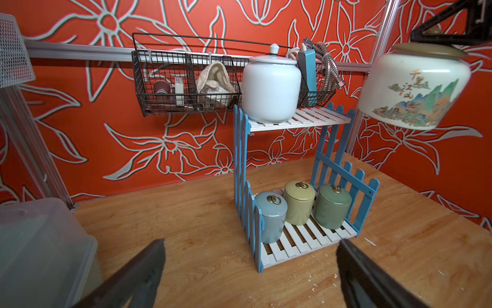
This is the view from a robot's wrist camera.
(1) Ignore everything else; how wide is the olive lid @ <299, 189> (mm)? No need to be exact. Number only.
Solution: 49
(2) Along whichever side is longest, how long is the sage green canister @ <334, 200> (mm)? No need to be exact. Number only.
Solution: 112
